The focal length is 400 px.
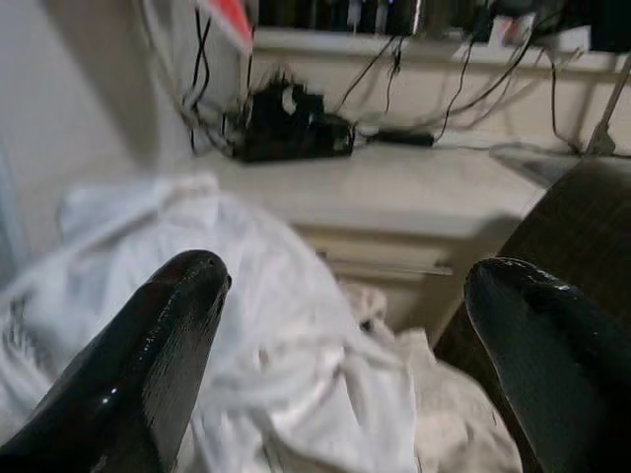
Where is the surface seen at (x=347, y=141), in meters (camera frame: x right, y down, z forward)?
(0.067, -0.190, 0.839)

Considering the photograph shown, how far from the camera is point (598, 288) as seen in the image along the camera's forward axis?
344mm

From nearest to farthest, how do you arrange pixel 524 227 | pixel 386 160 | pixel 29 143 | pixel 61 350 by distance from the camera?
1. pixel 61 350
2. pixel 29 143
3. pixel 524 227
4. pixel 386 160

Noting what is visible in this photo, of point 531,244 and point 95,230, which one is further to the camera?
point 531,244

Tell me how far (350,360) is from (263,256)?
0.087 metres

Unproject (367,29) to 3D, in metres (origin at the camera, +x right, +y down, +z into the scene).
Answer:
(0.125, -0.490, 0.961)

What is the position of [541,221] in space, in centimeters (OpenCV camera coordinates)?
(24.9, -1.2, 43.9)

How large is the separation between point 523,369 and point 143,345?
70mm

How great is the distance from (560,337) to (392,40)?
0.963m

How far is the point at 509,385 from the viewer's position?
85mm

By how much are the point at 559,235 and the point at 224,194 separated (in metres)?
0.339

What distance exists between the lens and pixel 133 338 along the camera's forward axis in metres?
0.063

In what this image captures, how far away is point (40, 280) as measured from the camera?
208mm

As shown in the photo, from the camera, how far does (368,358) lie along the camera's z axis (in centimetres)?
26.5

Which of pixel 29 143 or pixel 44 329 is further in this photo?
pixel 29 143

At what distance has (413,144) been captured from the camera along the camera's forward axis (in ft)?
2.944

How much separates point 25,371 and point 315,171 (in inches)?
22.57

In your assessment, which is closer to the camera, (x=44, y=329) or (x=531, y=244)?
(x=44, y=329)

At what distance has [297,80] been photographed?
3.165ft

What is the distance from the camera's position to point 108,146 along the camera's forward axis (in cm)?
46.4

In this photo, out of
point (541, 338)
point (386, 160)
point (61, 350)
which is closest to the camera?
point (541, 338)

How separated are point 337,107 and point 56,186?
0.724 m

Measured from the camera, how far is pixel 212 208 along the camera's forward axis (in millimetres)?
273
